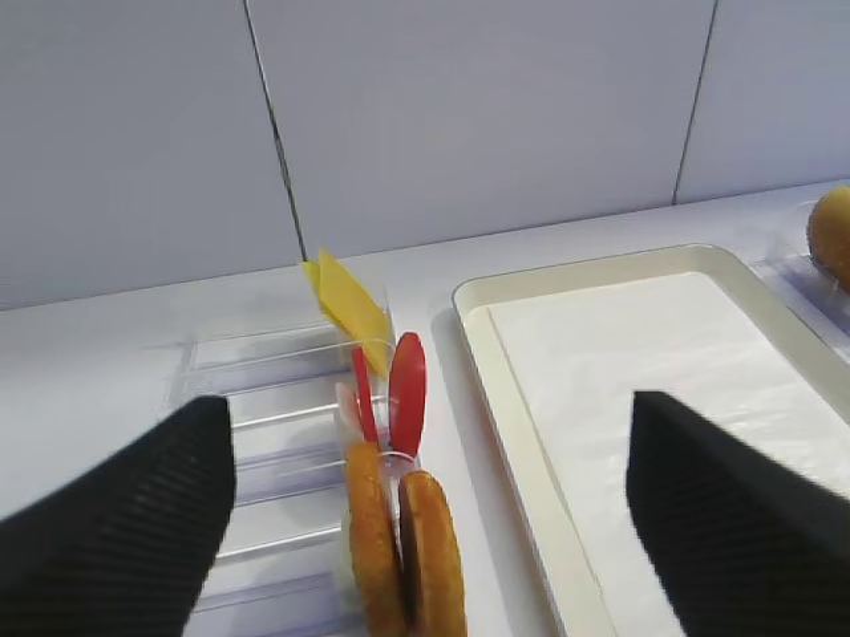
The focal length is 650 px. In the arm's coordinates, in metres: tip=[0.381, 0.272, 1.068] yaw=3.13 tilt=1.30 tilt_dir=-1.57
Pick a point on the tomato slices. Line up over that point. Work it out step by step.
Tomato slices: at (392, 392)
Where the gripper would land: below the image
Offset right in the image ~ -0.035 m
Offset up in the image ~ 0.234 m
Image right, in the arm's axes = (cos(yaw), sin(yaw)) = (cos(3.13), sin(3.13)) = (-1.000, 0.012)
Image up, in the arm's axes = (-sin(yaw), cos(yaw)) = (-0.012, -1.000)
Move = offset right * image right + offset up * image up = -0.035 * (-1.000, 0.012) + 0.234 * (-0.012, -1.000) = (0.032, -0.234) m
Goal = tip + move = (0.381, 0.272) + (0.032, -0.234) = (0.413, 0.038) m
Distance to move = sqrt(0.032**2 + (-0.234)**2) = 0.236 m
Lined up to begin with (within 0.02 m)? 0.236 >= 0.02, so no
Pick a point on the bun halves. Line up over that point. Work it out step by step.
Bun halves: at (436, 560)
Where the gripper would land: below the image
Offset right in the image ~ -0.006 m
Offset up in the image ~ 0.077 m
Image right, in the arm's axes = (cos(yaw), sin(yaw)) = (cos(3.13), sin(3.13)) = (-1.000, 0.012)
Image up, in the arm's axes = (-sin(yaw), cos(yaw)) = (-0.012, -1.000)
Move = offset right * image right + offset up * image up = -0.006 * (-1.000, 0.012) + 0.077 * (-0.012, -1.000) = (0.005, -0.077) m
Goal = tip + move = (0.381, 0.272) + (0.005, -0.077) = (0.386, 0.195) m
Distance to move = sqrt(0.005**2 + (-0.077)**2) = 0.077 m
Lined up to begin with (within 0.02 m)? 0.077 >= 0.02, so no
